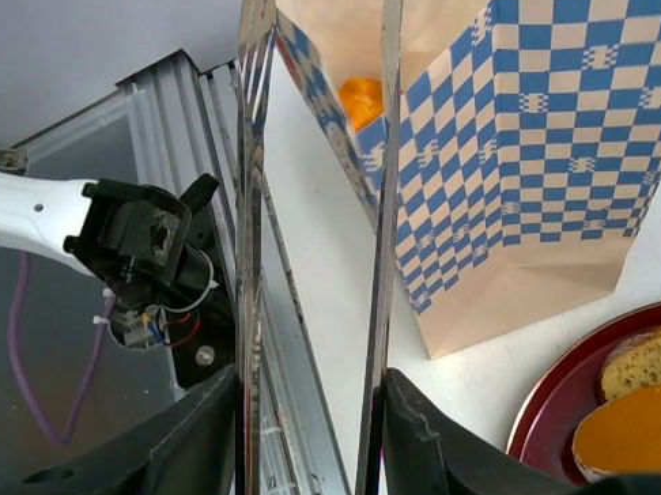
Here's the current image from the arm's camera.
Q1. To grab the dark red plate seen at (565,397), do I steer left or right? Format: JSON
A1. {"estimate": "right"}

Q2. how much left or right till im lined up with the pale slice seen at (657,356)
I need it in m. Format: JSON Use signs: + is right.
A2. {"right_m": 0.226}

